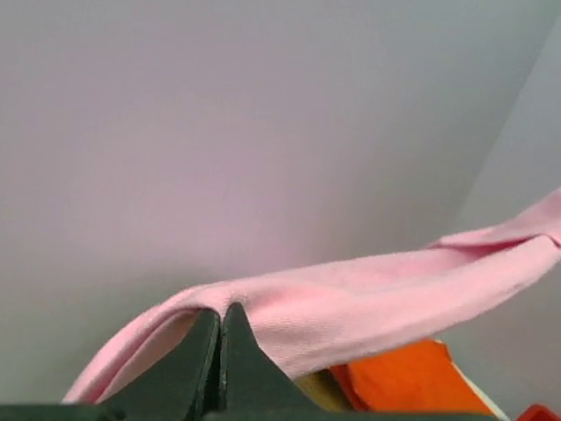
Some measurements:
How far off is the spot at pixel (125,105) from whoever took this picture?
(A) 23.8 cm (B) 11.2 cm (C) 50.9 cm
(C)
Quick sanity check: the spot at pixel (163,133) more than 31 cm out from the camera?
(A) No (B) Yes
(B)
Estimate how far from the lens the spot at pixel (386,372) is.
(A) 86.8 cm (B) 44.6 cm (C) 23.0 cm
(A)
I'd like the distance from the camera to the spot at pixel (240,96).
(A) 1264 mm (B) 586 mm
(B)
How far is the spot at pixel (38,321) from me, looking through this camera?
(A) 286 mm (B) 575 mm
(B)
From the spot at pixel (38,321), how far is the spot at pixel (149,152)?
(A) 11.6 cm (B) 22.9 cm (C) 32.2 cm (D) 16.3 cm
(B)
